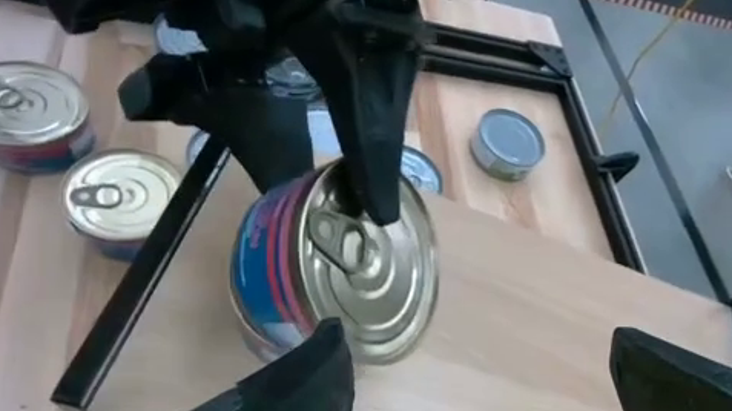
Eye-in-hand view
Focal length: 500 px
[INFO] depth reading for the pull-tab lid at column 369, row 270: 19.6 cm
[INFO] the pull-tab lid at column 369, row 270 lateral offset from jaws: left 3.9 cm
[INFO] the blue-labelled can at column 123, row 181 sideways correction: left 26.3 cm
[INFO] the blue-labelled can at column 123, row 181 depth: 39.0 cm
